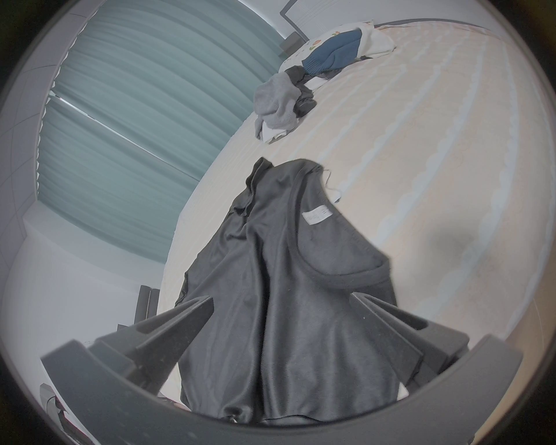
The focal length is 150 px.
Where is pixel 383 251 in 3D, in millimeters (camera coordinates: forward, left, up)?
(119, -97, -26)

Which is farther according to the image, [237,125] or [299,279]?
[237,125]

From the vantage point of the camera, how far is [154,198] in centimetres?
143.8

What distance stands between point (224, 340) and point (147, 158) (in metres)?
1.786

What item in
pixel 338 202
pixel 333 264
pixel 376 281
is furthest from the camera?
pixel 338 202

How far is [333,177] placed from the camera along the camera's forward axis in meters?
0.195

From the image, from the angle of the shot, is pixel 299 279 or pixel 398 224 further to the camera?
pixel 299 279

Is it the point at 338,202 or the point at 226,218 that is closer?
the point at 338,202

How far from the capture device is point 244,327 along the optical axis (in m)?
0.181

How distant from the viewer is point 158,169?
4.171 ft

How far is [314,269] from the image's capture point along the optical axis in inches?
6.22

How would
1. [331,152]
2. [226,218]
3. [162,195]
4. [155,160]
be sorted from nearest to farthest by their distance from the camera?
1. [331,152]
2. [226,218]
3. [155,160]
4. [162,195]

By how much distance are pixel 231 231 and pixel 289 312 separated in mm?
215

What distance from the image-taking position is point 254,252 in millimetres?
221

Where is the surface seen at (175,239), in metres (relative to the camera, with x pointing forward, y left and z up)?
(0.926, 0.712, -0.119)

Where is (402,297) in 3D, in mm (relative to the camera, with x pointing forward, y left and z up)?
(92, -102, -60)

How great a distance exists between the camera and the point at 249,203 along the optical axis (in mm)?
291

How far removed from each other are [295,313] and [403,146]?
22.9 centimetres

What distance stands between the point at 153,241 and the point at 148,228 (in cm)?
25.3

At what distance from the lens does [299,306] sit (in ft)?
0.477

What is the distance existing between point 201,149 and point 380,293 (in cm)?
169.6

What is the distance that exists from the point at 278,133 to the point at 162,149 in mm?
1500

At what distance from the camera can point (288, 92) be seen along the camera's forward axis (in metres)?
0.300
